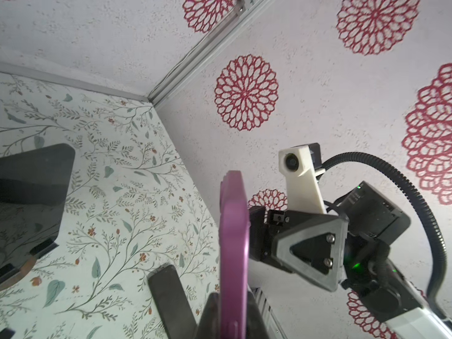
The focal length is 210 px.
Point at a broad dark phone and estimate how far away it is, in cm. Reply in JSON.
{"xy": [166, 287], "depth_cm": 42.5}
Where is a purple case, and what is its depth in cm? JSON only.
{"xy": [234, 224], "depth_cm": 6.0}
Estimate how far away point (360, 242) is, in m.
0.28
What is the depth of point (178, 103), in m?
0.73
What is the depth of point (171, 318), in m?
0.41
